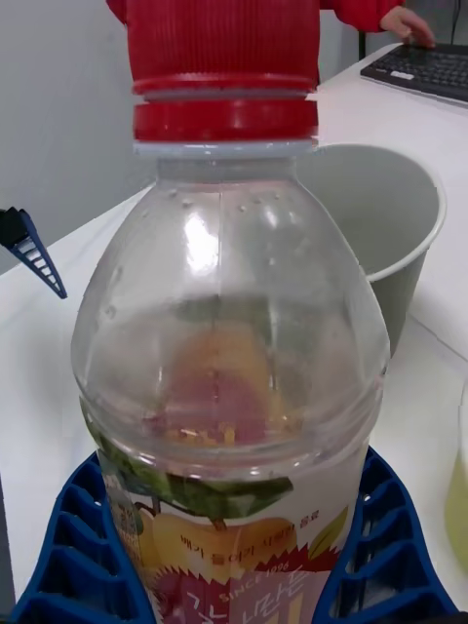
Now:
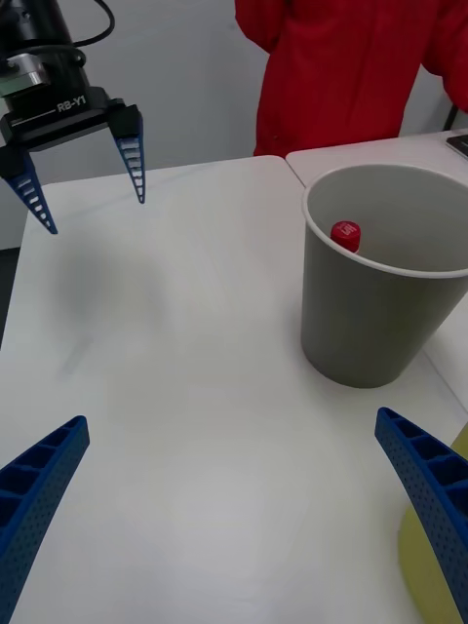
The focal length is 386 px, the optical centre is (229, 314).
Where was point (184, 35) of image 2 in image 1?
[65, 72]
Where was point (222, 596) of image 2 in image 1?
out of view
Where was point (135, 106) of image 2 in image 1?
[13, 209]
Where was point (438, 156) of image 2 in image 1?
[356, 95]
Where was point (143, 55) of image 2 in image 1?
[34, 107]
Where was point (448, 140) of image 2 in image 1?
[361, 72]
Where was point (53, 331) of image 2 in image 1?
[42, 441]
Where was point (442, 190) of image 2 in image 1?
[358, 161]
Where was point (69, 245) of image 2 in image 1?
[29, 341]
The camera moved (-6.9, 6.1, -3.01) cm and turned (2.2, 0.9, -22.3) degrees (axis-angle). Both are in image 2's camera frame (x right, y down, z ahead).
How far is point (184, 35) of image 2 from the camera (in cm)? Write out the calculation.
Match in image 1: (65, 72)
Lens distortion: too large to triangulate
Depth ≈ 128.9 cm
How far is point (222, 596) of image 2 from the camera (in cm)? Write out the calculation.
Match in image 1: out of view, so can't triangulate
Depth ≈ 36.2 cm
